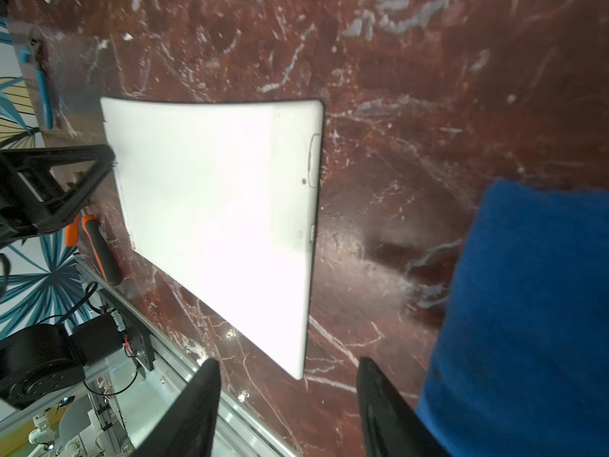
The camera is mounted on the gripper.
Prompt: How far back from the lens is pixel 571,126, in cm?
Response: 7.3

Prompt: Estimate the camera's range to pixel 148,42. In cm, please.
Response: 17.4

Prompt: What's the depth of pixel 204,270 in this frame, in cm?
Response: 21.2

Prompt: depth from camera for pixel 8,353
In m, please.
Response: 0.299

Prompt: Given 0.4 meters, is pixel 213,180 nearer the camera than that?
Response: yep

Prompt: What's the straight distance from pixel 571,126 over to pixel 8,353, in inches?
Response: 20.7

